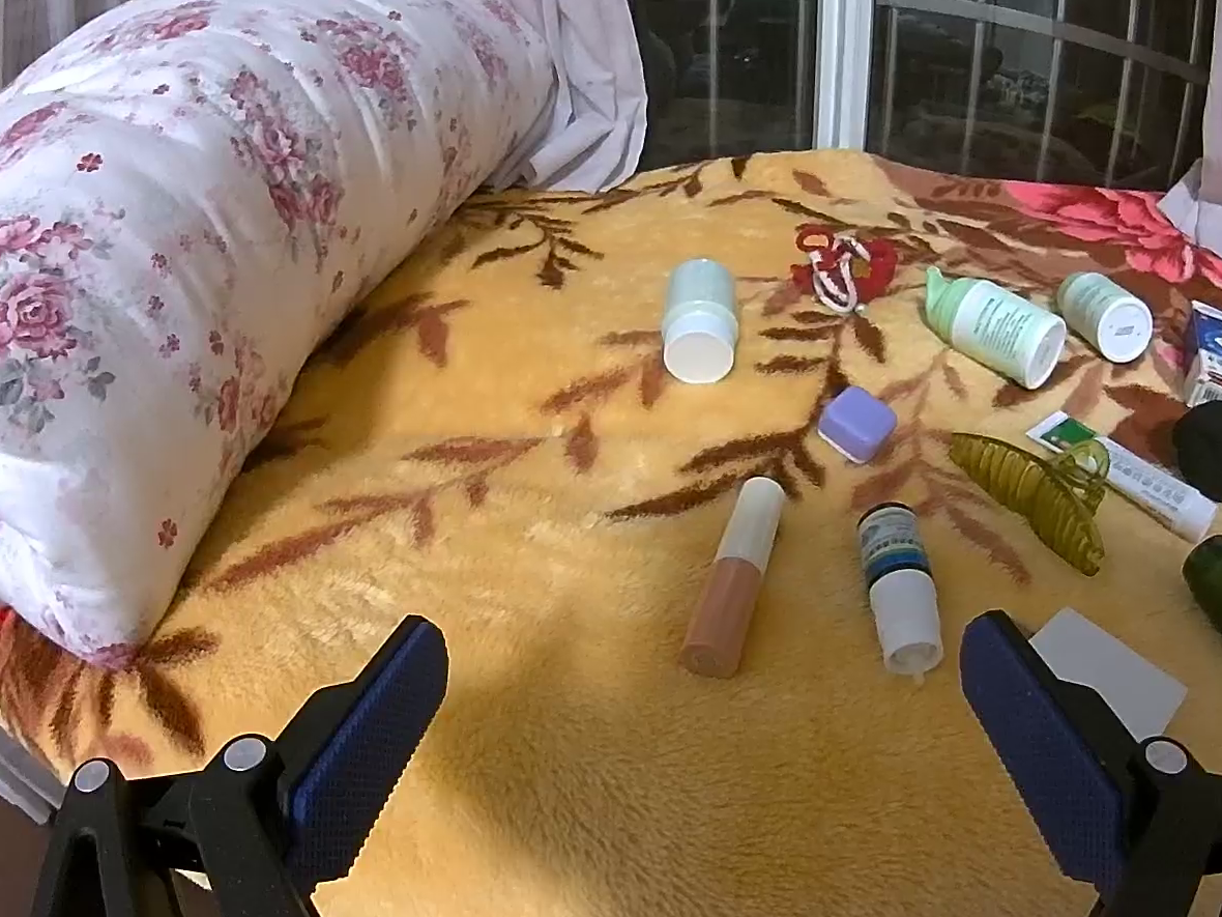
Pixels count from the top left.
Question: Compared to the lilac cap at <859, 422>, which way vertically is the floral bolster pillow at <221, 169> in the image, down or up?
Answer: up

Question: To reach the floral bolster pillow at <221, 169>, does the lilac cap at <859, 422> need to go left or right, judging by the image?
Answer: left

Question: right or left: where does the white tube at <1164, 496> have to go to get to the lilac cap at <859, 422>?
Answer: left

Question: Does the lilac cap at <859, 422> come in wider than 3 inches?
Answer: No

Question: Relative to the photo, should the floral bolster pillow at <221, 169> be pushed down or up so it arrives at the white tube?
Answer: down

